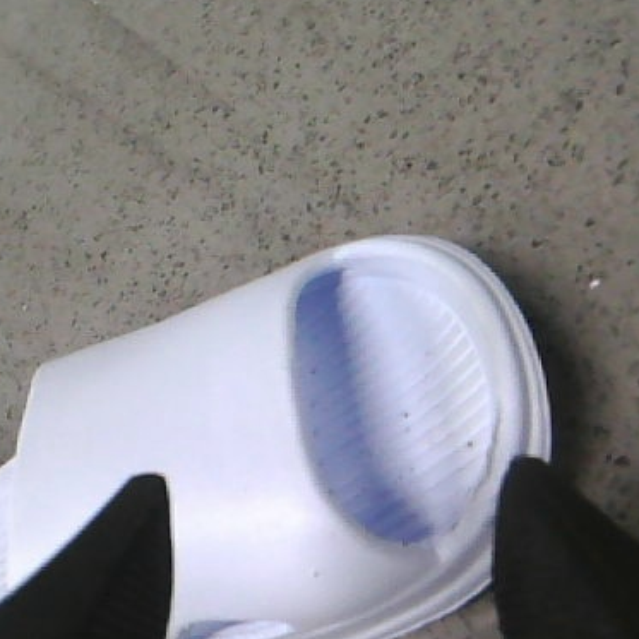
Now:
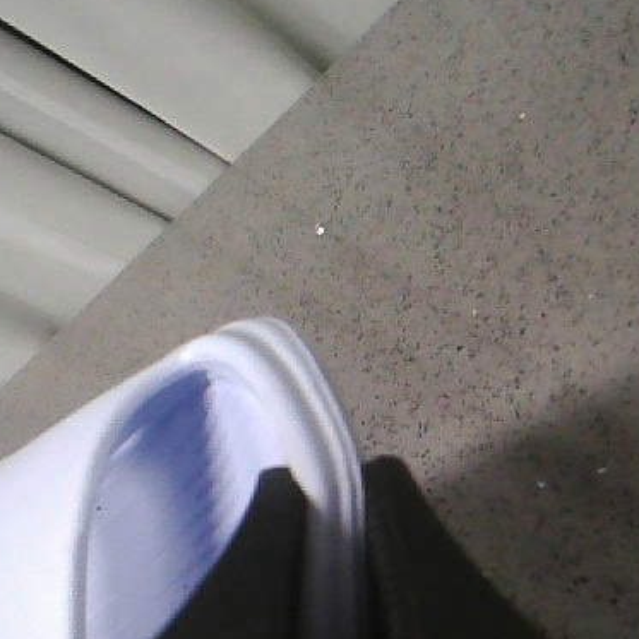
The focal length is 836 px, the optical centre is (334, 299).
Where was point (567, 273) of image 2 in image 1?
[328, 27]
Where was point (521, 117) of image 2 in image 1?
out of view
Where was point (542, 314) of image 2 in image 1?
[298, 72]
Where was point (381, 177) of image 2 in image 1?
out of view
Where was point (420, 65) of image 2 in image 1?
out of view
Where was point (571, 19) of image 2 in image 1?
out of view
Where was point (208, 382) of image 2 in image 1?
moved
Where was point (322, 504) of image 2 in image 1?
on the gripper
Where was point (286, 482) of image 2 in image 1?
on the gripper
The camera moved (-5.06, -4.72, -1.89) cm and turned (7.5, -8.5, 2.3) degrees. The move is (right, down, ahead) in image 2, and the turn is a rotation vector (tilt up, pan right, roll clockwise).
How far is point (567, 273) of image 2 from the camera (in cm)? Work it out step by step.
Match in image 1: (328, 27)
Lens distortion: small
Corrected for the turn = (328, 27) rotated by (-7.5, 8.5, -2.3) degrees = (443, 140)
Parallax in y = 140 - 273 = -133 px
Pixels from centre = 140 - 299 = -159 px
Depth = (focal length * move down - pixels from centre * move ahead) / parallax = (836 * (-4.72) - (-159) * (-1.89)) / (-133) = (-3945.92 - 300.51) / (-133) = -4246.43 / (-133) = 31.9 cm
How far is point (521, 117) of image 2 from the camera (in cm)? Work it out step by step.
Match in image 1: out of view, so can't triangulate
Depth ~ 38.7 cm
